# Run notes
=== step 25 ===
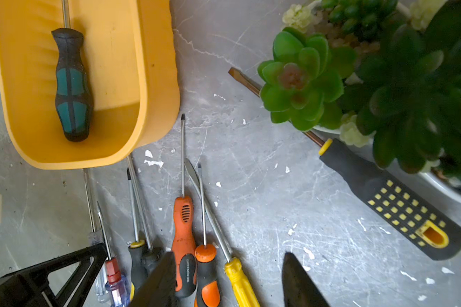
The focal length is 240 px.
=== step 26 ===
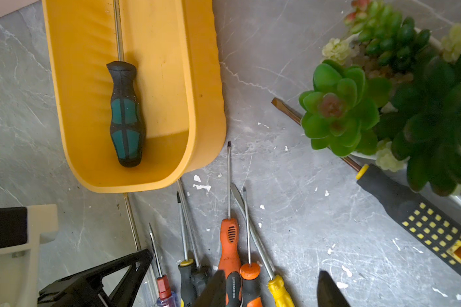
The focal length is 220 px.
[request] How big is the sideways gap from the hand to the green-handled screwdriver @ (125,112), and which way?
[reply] Probably 155 millimeters to the left.
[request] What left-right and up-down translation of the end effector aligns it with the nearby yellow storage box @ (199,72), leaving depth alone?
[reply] 53 millimeters to the left and 65 millimeters up in the gripper's frame.
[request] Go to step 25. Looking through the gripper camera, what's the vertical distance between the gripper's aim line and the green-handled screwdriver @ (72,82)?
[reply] The green-handled screwdriver @ (72,82) is 19 millimeters up.
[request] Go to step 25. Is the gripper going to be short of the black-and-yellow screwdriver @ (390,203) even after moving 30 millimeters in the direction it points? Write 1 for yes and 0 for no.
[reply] 1
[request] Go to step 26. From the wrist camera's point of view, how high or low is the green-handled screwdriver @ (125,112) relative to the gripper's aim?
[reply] Target offset 18 millimeters up.
